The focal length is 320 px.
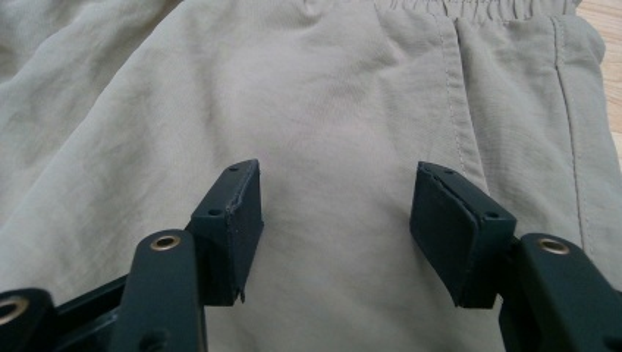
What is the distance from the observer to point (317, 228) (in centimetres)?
10.3

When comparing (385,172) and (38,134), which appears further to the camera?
(38,134)

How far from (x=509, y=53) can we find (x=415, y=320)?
5.28 inches

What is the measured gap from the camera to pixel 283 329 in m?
0.09

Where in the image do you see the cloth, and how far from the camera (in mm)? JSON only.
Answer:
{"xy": [330, 94], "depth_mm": 137}

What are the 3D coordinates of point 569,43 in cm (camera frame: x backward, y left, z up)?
(-14.9, -12.2, 6.2)

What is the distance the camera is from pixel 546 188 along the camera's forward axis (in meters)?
0.10

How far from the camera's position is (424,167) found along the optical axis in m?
0.09

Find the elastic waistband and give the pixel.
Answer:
[476,8]

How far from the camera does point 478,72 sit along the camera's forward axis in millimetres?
141

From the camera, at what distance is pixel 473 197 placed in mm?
75

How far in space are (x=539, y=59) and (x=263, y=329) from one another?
0.16 meters

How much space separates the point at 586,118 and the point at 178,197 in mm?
157

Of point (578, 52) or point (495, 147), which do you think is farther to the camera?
point (578, 52)

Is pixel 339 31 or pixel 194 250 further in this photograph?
pixel 339 31

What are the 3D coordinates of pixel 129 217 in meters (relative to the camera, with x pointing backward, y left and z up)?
(-0.111, 0.063, -0.015)

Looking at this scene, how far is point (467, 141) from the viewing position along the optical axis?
11.8 cm

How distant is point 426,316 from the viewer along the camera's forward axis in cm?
9.4

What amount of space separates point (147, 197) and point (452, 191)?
100 millimetres
